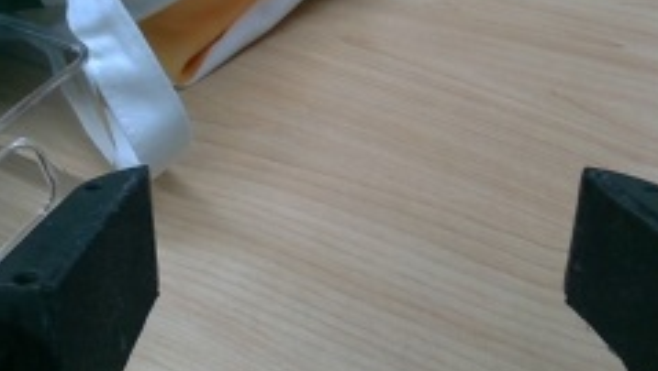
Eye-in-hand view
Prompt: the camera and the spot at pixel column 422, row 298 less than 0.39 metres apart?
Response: yes

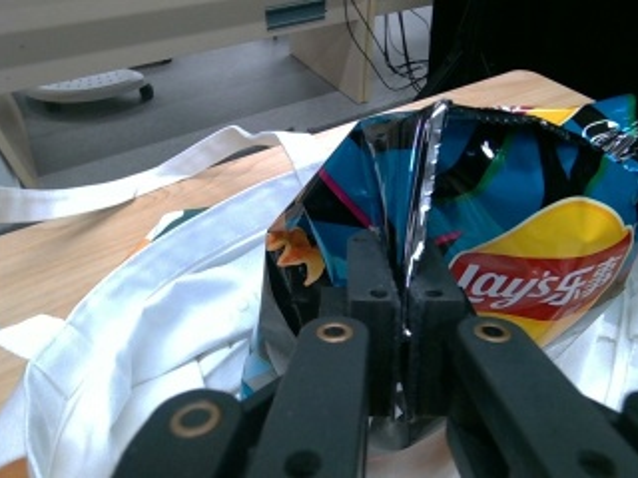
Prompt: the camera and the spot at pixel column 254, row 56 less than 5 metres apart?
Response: yes

